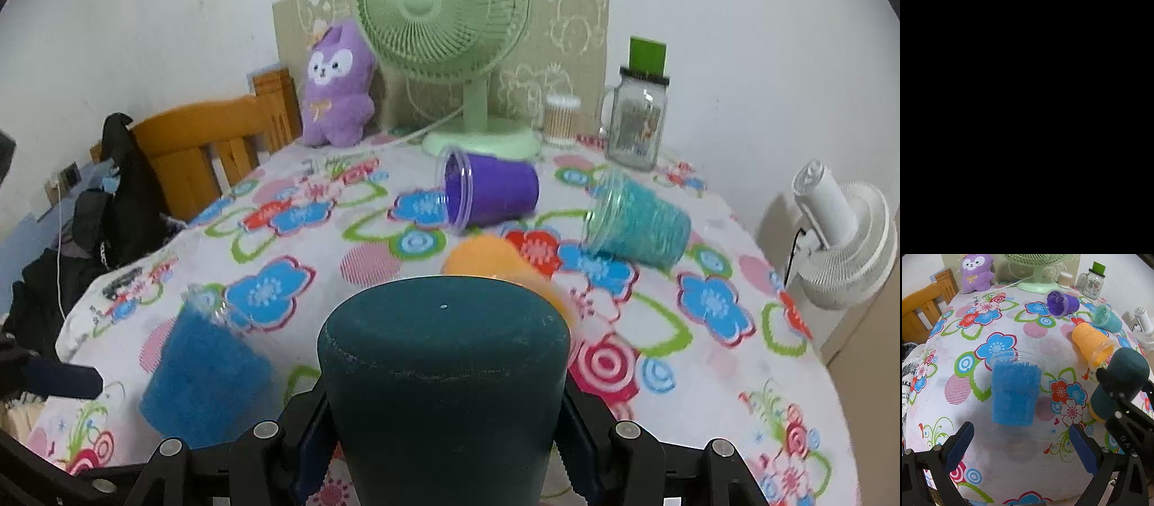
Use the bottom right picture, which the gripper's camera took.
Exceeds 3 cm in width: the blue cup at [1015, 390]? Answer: Yes.
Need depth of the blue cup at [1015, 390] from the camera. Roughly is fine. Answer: About 13 cm.
